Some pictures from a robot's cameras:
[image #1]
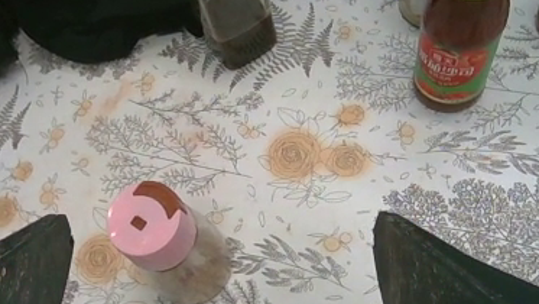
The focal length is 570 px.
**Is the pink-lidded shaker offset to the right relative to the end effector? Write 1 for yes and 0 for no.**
0

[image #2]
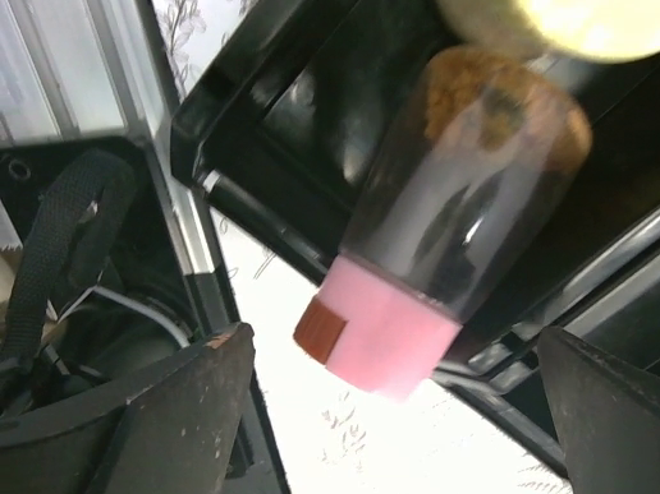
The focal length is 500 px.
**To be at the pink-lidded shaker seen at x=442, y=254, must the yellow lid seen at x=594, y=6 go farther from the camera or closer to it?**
Farther.

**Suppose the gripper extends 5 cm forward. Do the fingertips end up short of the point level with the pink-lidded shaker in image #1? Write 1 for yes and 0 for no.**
1

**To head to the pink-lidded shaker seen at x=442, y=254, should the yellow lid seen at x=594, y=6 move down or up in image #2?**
Down.

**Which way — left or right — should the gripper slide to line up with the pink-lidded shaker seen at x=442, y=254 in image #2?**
Right.

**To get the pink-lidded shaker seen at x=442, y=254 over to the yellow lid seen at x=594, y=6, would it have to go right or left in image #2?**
Right.

